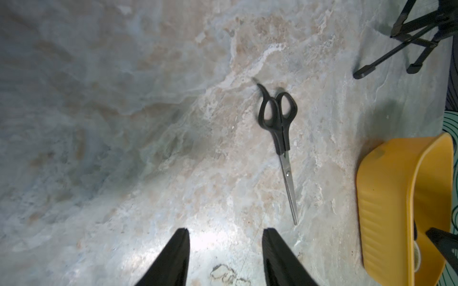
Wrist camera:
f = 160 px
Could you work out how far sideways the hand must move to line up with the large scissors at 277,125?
From here, 5 centimetres right.
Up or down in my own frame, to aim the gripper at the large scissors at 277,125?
Move up.
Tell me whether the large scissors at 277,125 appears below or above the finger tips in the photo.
In the photo, the large scissors at 277,125 is above the finger tips.
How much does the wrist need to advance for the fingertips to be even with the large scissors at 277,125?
Still 10 centimetres.
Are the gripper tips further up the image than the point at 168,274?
Yes.
